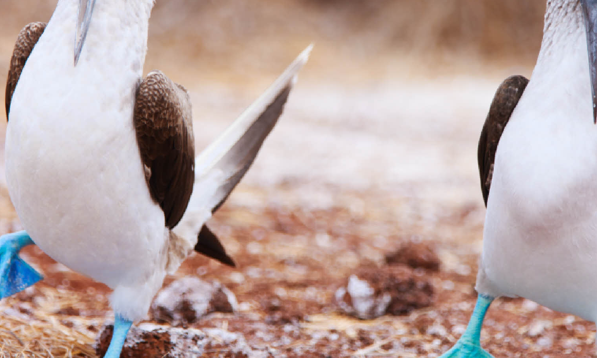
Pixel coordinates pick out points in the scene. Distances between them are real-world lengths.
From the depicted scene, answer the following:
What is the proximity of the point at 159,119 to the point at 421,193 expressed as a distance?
648 cm

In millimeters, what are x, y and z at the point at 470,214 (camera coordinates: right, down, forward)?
(971, 201, 11017)

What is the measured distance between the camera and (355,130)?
558 inches

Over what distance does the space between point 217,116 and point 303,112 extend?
0.90 meters

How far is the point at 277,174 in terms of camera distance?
1190 centimetres

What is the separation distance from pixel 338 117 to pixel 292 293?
6608 mm

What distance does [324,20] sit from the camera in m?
21.4

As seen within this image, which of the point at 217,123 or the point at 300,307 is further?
the point at 217,123

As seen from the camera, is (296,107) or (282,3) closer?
(296,107)

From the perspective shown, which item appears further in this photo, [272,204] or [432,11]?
[432,11]

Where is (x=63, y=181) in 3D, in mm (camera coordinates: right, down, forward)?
(-623, 8, 5191)

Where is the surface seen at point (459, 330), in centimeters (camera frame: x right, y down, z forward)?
(61, 57, 742)

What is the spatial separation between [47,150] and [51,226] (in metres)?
0.32

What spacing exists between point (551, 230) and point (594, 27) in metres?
0.60

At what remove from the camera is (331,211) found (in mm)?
10704

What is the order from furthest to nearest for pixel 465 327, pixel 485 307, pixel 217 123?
pixel 217 123
pixel 465 327
pixel 485 307

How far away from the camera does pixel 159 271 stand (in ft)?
19.2

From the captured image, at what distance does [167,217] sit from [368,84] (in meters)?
11.4

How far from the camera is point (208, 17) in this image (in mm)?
20325

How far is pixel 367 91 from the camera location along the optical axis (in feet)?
54.3

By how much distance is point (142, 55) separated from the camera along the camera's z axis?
18.2ft

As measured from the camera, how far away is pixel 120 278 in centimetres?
568

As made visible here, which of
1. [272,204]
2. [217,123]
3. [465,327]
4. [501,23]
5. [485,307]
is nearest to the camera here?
[485,307]
